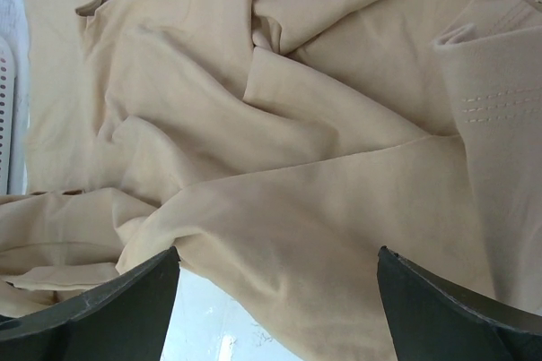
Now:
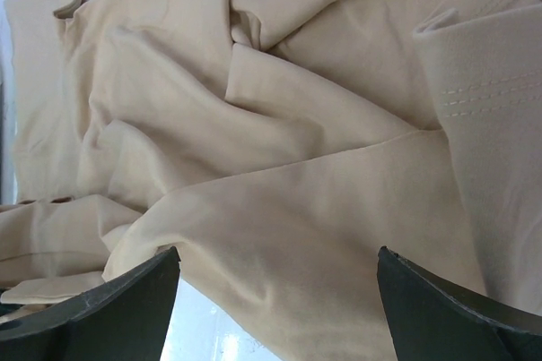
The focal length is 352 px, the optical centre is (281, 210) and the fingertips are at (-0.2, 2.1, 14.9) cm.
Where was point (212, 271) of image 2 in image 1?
[227, 263]
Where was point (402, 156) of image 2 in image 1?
[414, 159]
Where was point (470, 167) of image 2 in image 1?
[484, 169]
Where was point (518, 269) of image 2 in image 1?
[524, 265]
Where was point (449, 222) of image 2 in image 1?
[457, 222]
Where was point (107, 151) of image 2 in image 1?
[122, 146]
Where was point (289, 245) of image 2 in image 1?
[303, 241]
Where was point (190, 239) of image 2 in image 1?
[208, 232]
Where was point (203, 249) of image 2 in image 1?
[220, 241]
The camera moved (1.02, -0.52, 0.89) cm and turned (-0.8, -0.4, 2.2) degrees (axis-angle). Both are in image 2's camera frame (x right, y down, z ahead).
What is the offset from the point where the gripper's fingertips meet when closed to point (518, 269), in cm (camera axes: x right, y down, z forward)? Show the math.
In image 1: (524, 265)
Lens distortion: small
Corrected for the turn = (524, 265) rotated by (0.8, 0.4, -2.2) degrees = (529, 251)
Disparity in y = 251 - 269 = -18 px
Pixels from centre = 251 - 210 = 41 px
Depth = (focal length × move down - pixels from centre × move ahead) / disparity = (352 × (-0.52) - 41 × 0.89) / (-18) = (-183.04 - 36.49) / (-18) = -219.53 / (-18) = 12.2 cm
Right of the camera = (x - centre x) × depth / focal length = (518 - 281) × 12.2 / 352 = 8.2 cm
Down from the camera = (y - centre y) × depth / focal length = (269 - 210) × 12.2 / 352 = 2.0 cm
From the fingertips = (right, down, depth) - fingertips = (8.2, 2.0, 12.2) - (-0.2, 2.1, 14.9) = (8.4, -0.1, -2.7) cm
Would closing now pinch that exact spot? no
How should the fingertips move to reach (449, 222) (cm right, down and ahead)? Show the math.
In image 1: (457, 222)
Lens distortion: small, but the shift is too small to rely on once the turn is undone
Depth ≈ 16.7 cm
Right of the camera = (x - centre x) × depth / focal length = (449 - 281) × 16.7 / 352 = 8.0 cm
Down from the camera = (y - centre y) × depth / focal length = (222 - 210) × 16.7 / 352 = 0.6 cm
From the fingertips = (right, down, depth) - fingertips = (8.0, 0.6, 16.7) - (-0.2, 2.1, 14.9) = (8.2, -1.5, 1.8) cm
Would closing now pinch that exact spot? no
